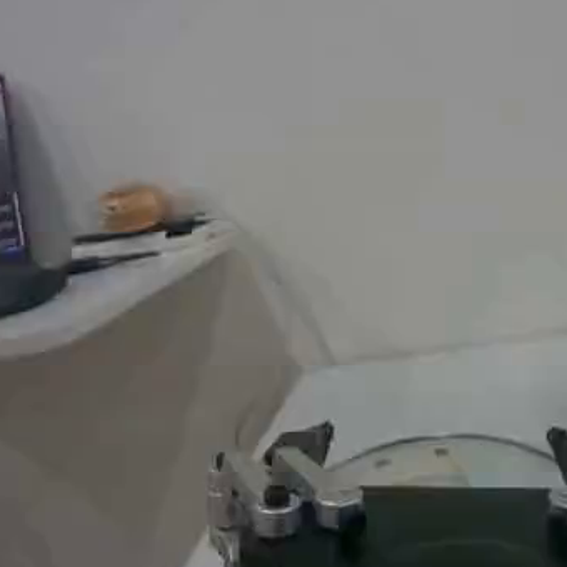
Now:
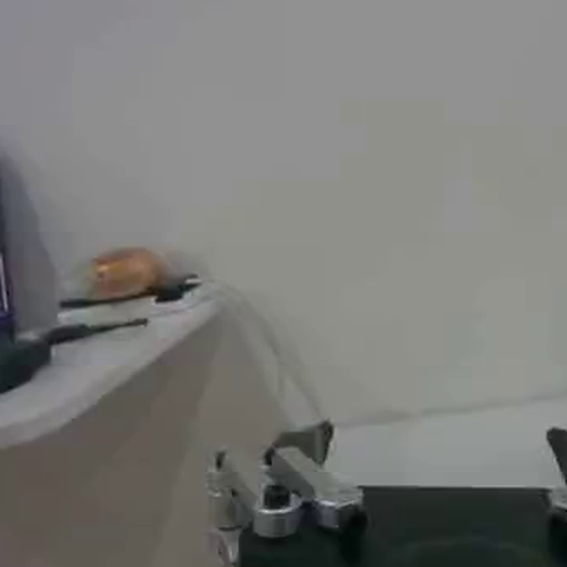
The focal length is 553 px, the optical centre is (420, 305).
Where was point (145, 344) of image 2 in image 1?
[158, 273]
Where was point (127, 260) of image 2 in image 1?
[138, 195]
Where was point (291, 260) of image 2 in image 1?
[297, 198]
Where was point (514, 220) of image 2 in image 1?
[518, 157]
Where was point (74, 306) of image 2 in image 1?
[87, 241]
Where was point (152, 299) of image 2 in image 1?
[163, 234]
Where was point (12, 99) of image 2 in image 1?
[20, 34]
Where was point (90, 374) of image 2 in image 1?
[106, 295]
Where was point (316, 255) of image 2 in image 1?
[322, 193]
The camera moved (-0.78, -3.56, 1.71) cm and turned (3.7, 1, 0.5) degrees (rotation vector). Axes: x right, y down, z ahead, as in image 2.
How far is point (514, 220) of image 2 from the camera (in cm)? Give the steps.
Same point in image 1: (518, 157)
Lens distortion: small
Without the rotation = (518, 157) rotated by (-3.7, -1, -0.5) degrees = (506, 194)
Parallax in y = 194 - 220 = -26 px
Pixels from centre = 194 - 305 = -111 px
Depth = (focal length × move down - pixels from centre × move ahead) / parallax = (553 × (-3.56) - (-111) × 1.71) / (-26) = (-1968.68 - (-189.81)) / (-26) = -1778.87 / (-26) = 68.4 cm
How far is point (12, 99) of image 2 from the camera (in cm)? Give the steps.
Same point in image 1: (20, 34)
Lens distortion: small
Without the rotation = (20, 34) rotated by (-3.7, -1, -0.5) degrees = (15, 77)
Parallax in y = 77 - 99 = -22 px
Pixels from centre = 77 - 305 = -228 px
Depth = (focal length × move down - pixels from centre × move ahead) / parallax = (553 × (-3.56) - (-228) × 1.71) / (-22) = (-1968.68 - (-389.88)) / (-22) = -1578.8 / (-22) = 71.8 cm
